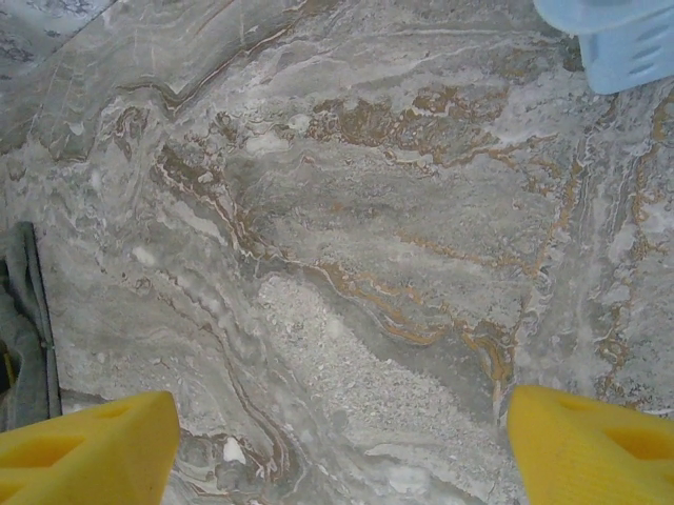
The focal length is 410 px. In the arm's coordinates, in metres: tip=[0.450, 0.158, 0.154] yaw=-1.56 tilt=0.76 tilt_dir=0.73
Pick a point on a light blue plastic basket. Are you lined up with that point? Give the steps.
Light blue plastic basket: at (621, 42)
Going straight down, the gripper lands at: (484, 345)
Gap right in the image ≈ 0.064 m
Gap up in the image ≈ 0.104 m
Image right, in the arm's axes = (cos(yaw), sin(yaw)) = (cos(-1.56), sin(-1.56)) = (0.011, -1.000)
Image up, in the arm's axes = (-sin(yaw), cos(yaw)) = (1.000, 0.011)
Move = gap right × image right + gap up × image up = 0.064 × (0.011, -1.000) + 0.104 × (1.000, 0.011) = (0.105, -0.063) m
New position = tip + move = (0.450, 0.158) + (0.105, -0.063) = (0.555, 0.095) m
Distance to move = √(0.105² + (-0.063)²) = 0.122 m
Lined up (within 0.02 m)? 0.122 ≥ 0.02, so no
